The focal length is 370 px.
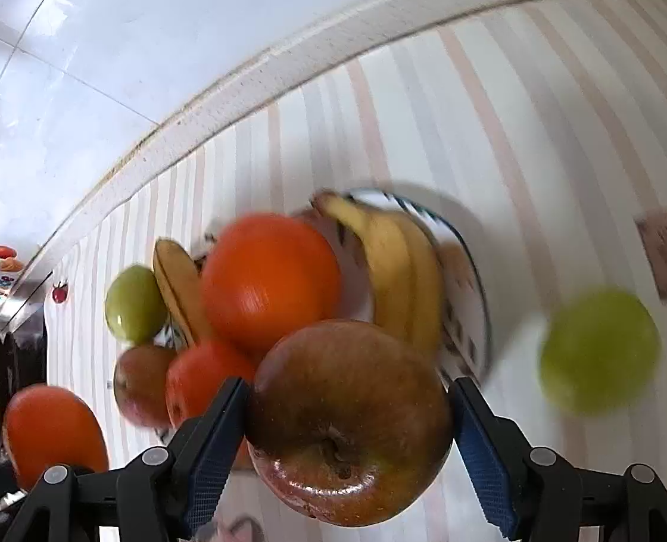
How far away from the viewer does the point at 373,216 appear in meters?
0.191

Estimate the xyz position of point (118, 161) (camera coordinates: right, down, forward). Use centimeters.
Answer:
(-25.4, -13.2, 36.8)

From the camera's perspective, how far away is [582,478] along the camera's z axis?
2.31 inches

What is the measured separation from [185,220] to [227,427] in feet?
0.947

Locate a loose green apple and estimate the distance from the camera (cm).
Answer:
(598, 351), 11.7 cm

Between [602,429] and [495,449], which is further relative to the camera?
[602,429]

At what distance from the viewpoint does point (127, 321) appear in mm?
236

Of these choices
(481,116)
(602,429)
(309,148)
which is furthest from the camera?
(309,148)

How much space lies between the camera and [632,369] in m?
0.108

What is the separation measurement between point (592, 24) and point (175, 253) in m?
0.363

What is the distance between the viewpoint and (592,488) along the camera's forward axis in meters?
0.056

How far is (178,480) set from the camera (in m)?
0.064

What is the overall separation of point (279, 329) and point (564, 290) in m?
0.147

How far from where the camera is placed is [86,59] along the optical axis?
0.226 metres

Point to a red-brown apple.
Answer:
[351,420]

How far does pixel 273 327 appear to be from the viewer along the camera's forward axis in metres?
0.166

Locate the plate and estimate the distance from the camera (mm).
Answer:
(476,283), 165 mm

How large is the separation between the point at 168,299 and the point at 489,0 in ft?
1.110

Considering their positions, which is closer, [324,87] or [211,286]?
[211,286]

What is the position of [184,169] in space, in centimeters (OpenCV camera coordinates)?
(-15.9, -10.9, 36.1)
